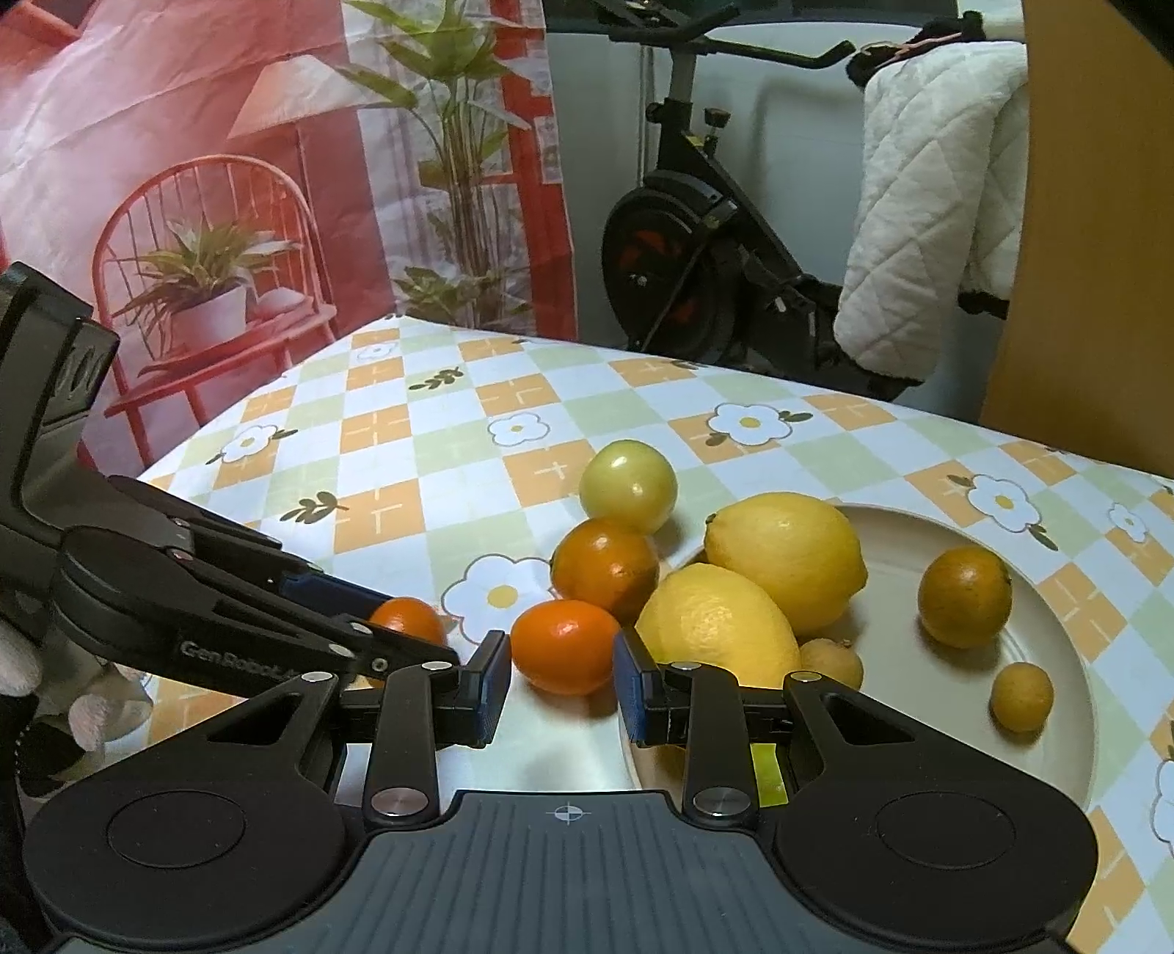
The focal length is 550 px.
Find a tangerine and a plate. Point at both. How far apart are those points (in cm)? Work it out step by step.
Tangerine: at (560, 643), depth ≈ 19.1 cm
Plate: at (935, 684), depth ≈ 17.4 cm
Difference across the image ≈ 15.1 cm
Depth difference = 19.1 - 17.4 = 1.7 cm
Distance = √(difference across the image² + depth difference²) = √(15.1² + 1.7²) = 15.2 cm
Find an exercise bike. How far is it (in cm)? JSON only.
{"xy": [703, 282], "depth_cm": 108.4}
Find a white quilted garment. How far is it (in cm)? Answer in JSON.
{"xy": [939, 216], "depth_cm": 45.8}
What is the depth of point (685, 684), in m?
0.100
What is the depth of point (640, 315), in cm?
129.8
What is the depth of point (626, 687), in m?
0.112
